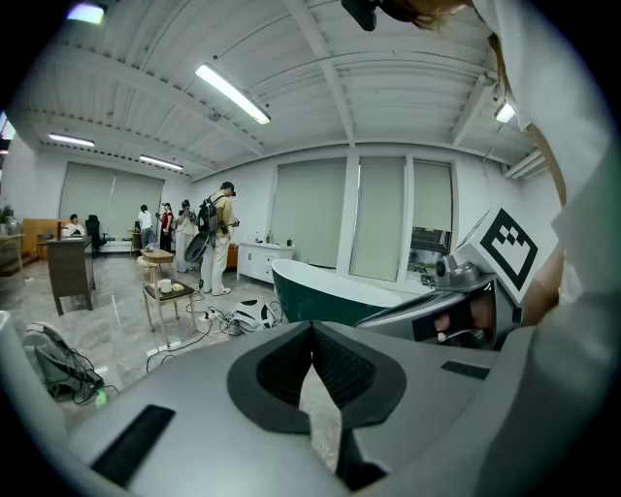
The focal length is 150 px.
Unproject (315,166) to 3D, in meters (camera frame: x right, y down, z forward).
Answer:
(0.116, -1.690, 2.760)

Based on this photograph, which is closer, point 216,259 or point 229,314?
point 229,314

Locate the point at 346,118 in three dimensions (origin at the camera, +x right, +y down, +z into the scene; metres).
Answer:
(0.525, -1.865, 1.655)

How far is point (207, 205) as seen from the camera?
167.0 centimetres

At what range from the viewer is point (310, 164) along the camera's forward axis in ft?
9.203

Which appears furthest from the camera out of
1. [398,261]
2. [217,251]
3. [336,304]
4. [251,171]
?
[251,171]

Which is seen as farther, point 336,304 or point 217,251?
point 217,251

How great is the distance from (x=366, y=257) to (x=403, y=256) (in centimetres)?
60.5

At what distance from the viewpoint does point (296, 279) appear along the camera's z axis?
171.7 cm

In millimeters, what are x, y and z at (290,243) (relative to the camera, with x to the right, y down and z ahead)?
(-364, -109, 2708)

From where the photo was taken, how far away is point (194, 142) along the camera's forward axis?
2.381m

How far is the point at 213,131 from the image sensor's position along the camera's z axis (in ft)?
7.020

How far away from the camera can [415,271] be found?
216.7 centimetres

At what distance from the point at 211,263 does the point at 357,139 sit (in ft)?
10.150

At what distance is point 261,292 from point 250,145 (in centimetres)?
288.5

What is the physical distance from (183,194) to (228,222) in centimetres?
463.5

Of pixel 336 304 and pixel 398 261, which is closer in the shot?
pixel 336 304

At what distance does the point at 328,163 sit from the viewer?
2.659 m

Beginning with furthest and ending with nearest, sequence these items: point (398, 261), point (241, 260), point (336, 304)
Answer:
point (241, 260) > point (398, 261) > point (336, 304)

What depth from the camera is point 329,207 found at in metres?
2.676

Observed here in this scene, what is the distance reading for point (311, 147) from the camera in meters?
2.519

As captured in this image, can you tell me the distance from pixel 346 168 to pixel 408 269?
208.3cm

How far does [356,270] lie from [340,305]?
151.3 centimetres
